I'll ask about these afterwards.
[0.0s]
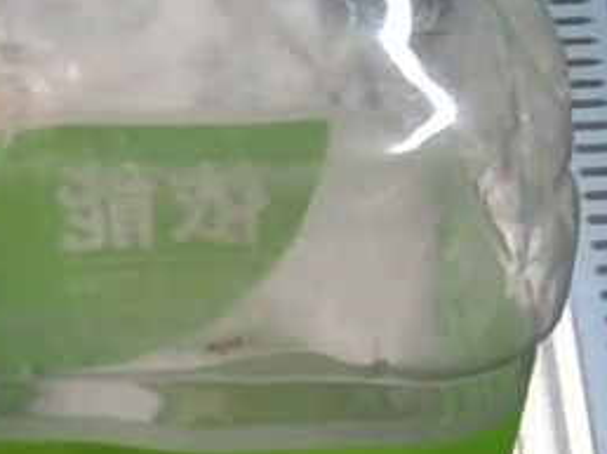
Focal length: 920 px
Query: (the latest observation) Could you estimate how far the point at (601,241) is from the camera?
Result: 16.1in
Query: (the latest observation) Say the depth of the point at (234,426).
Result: 2.6in
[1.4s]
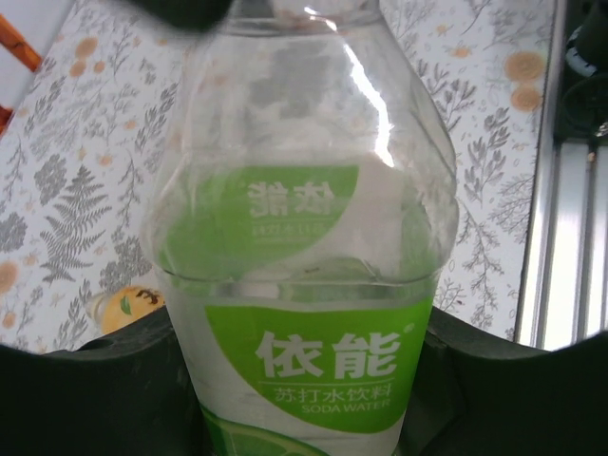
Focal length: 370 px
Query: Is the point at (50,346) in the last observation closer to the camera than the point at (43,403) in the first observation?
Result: no
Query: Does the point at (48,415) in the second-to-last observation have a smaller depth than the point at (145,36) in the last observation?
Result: yes
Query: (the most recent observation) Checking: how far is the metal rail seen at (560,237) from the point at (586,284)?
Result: 1.7in
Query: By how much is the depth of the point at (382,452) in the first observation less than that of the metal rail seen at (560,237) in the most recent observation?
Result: 10.5in
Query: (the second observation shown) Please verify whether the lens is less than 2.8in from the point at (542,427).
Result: yes
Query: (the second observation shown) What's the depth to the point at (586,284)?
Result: 12.5in
